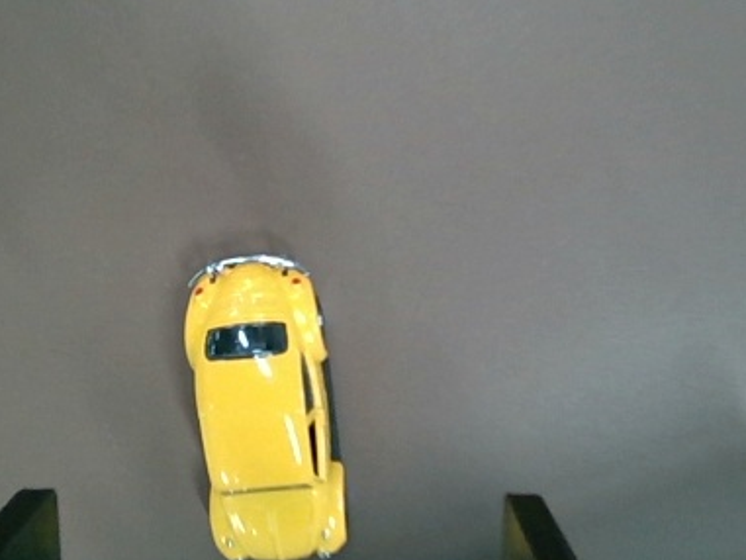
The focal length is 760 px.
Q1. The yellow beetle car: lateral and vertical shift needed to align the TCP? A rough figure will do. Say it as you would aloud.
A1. left fourteen millimetres / up fifteen millimetres

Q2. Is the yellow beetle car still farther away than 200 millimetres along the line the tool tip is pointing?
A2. nope

